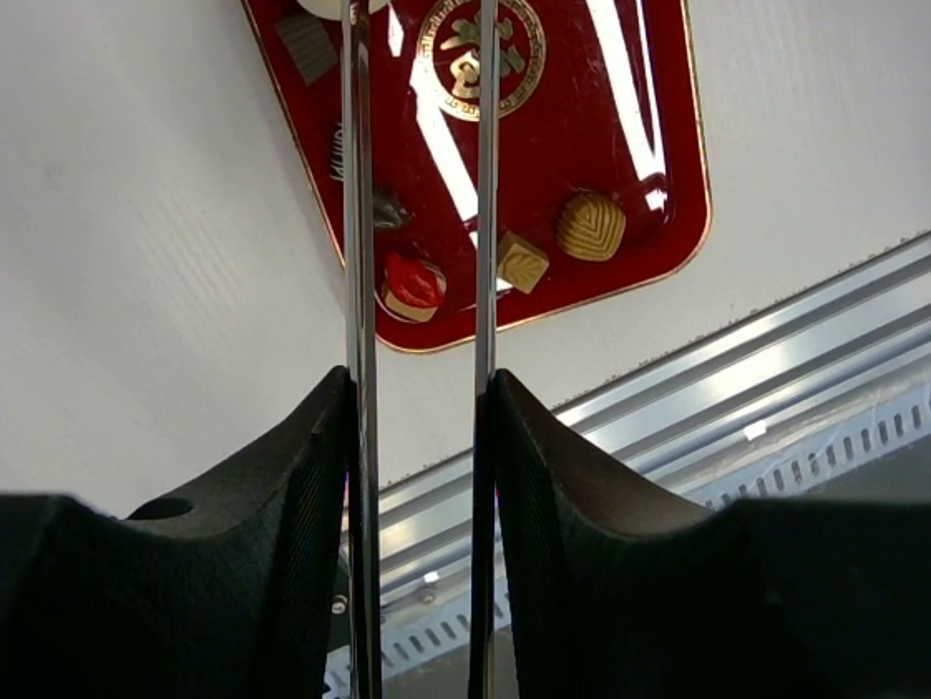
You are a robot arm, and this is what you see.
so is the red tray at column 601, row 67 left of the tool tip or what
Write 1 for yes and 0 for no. 0
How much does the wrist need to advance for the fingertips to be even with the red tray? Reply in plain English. The forward offset of the red tray from the gripper's fingertips along the gripper's pointing direction is 7.0 inches.
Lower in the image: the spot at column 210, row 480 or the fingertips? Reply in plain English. In the image, the spot at column 210, row 480 appears lower than the fingertips.
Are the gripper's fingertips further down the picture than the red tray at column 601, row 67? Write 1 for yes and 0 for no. 1.
